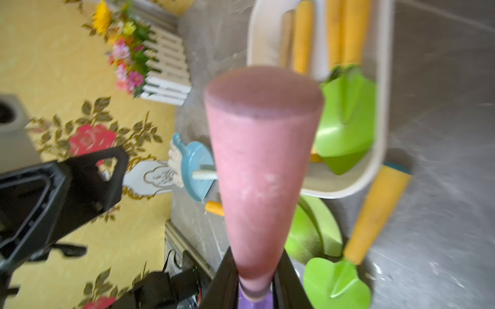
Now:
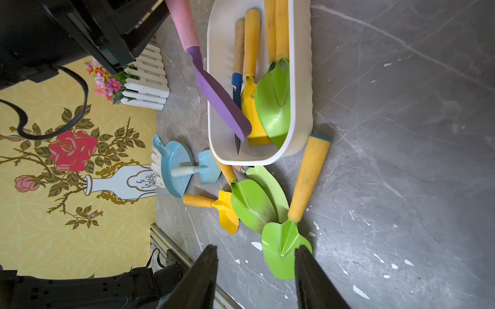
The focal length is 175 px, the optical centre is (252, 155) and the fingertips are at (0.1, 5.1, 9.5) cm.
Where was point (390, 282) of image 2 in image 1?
out of view
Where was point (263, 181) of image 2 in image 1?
[306, 203]
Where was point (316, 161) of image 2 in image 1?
[391, 197]
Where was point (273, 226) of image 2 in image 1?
[324, 263]
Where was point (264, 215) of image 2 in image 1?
[306, 244]
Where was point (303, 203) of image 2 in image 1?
[367, 244]
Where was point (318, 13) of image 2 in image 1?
[401, 8]
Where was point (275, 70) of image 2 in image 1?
[340, 79]
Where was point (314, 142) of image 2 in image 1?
[392, 174]
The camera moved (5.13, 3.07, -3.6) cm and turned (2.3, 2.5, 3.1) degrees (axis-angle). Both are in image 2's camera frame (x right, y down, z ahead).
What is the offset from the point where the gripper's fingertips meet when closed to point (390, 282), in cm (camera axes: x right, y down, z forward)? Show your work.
Same point in image 1: out of view, so can't triangulate
Depth ≈ 17.5 cm
Right of the camera ≈ 13.9 cm
Down from the camera ≈ 12.0 cm
Offset = (right, down, depth) - fingertips = (13.9, 12.0, 17.5) - (0.1, 5.1, 9.5) = (13.8, 6.9, 8.0) cm
Between the fingers? no
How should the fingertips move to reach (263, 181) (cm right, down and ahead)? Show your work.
Same point in image 1: (306, 203)
Lens distortion: small
With the camera's turn undone = (306, 203) rotated by (-2.3, -2.5, -3.1) degrees = (301, 207)
Parallax in x = 301 - 263 = 38 px
Pixels from centre = 301 - 252 = 49 px
Depth = (focal length · move right - pixels from centre · move ahead) / parallax = (175 · 5.13 - 49 · (-3.6)) / 38 = (897.75 - (-176.4)) / 38 = 1074.15 / 38 = 28.3 cm
Right of the camera ≈ 1.8 cm
Down from the camera ≈ 4.0 cm
Offset = (right, down, depth) - fingertips = (1.8, 4.0, 28.3) - (0.1, 5.1, 9.5) = (1.7, -1.1, 18.8) cm
Between the fingers? no
